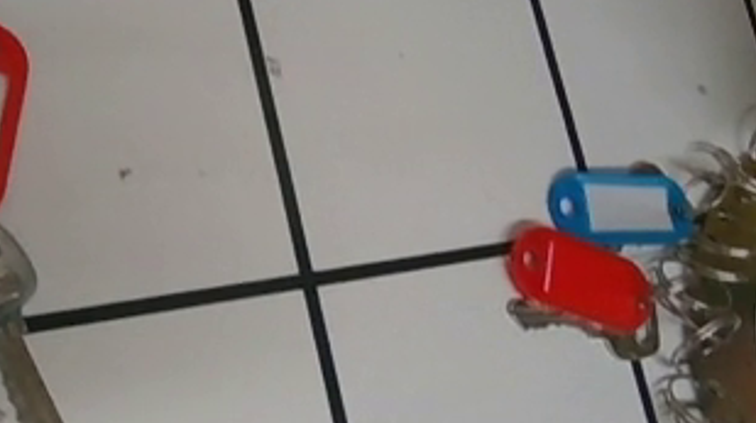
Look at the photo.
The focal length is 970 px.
Horizontally speaking, does the blue-tagged key at column 615, row 206 need to move left or right to be in the middle of the image? Return JSON.
Answer: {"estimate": "left"}
If the gripper fingers can only open to 9.6 mm, is the blue-tagged key at column 615, row 206 too wide to fit between them? Return JSON.
Answer: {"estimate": true}
